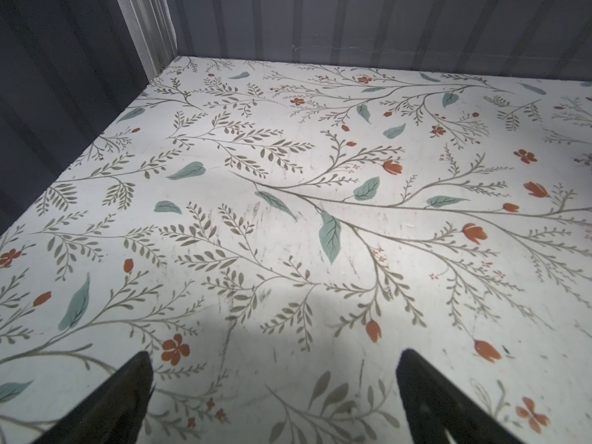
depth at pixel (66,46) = 0.249 metres
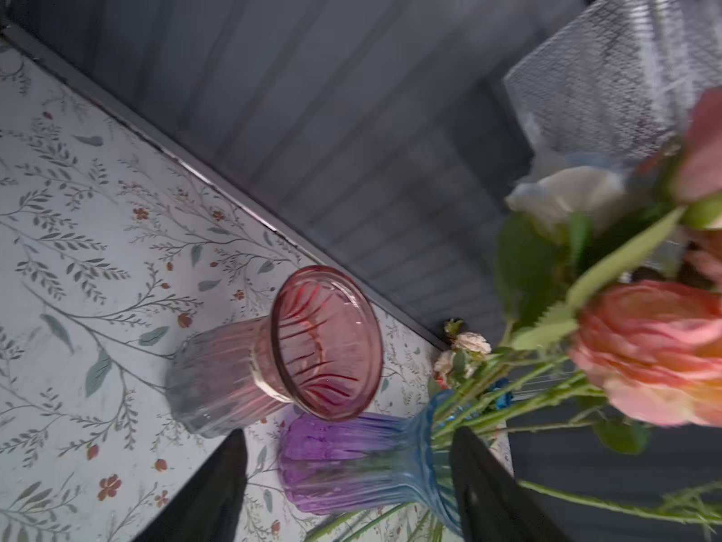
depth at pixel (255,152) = 0.433 metres
